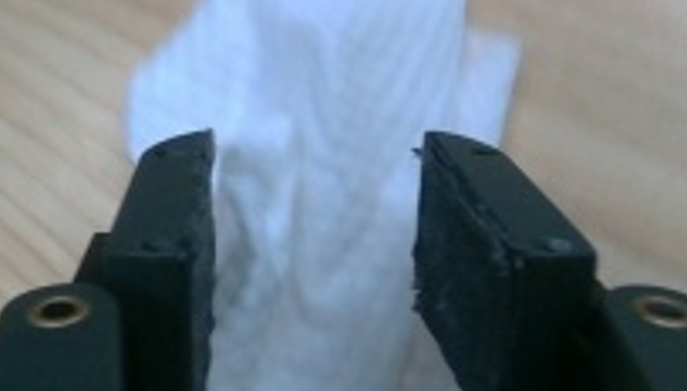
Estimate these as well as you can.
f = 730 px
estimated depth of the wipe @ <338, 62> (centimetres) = 14
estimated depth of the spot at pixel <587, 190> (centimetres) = 13
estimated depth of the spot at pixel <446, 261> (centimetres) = 9
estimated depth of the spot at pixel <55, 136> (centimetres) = 14
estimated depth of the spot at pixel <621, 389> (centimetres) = 7
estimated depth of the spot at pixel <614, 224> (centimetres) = 13
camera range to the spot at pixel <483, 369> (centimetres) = 8
